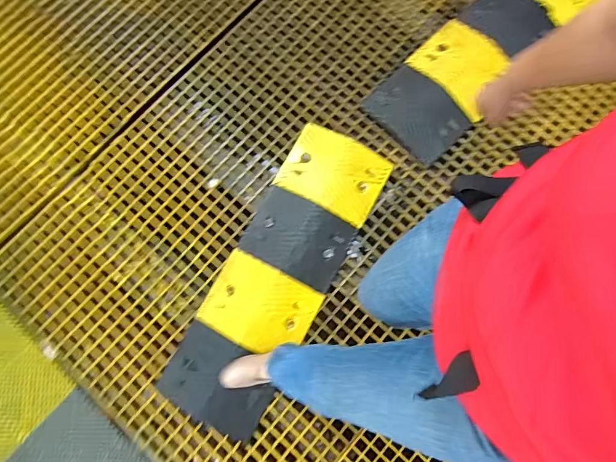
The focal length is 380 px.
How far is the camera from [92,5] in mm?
1433

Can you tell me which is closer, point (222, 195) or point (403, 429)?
point (403, 429)

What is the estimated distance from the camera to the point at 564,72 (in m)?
0.462

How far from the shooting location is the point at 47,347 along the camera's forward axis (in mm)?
1219

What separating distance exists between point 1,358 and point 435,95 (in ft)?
5.567

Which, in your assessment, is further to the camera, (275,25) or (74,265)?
(275,25)

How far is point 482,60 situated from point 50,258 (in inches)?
64.37

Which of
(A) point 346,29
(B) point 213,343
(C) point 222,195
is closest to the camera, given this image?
(B) point 213,343

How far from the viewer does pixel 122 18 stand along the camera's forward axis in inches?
56.32

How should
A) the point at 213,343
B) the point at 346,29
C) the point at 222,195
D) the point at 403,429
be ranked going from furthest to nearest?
the point at 346,29, the point at 222,195, the point at 213,343, the point at 403,429

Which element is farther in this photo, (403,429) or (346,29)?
(346,29)

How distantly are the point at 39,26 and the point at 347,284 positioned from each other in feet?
4.865

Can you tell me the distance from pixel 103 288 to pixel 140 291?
4.72 inches

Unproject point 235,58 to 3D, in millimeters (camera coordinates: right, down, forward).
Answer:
(-265, -633, 1401)

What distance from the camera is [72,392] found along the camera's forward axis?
1.174m

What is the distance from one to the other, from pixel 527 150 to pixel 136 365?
3.960 ft

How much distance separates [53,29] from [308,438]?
1.699 m

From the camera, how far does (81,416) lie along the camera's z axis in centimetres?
117.0

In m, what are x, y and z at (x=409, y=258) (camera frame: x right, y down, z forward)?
(0.157, 0.042, 0.593)

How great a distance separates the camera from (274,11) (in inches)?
56.50

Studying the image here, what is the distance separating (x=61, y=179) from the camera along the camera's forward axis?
51.82 inches

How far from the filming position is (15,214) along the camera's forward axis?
1285 mm

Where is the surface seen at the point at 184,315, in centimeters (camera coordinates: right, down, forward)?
(-39.6, 27.3, 122.8)
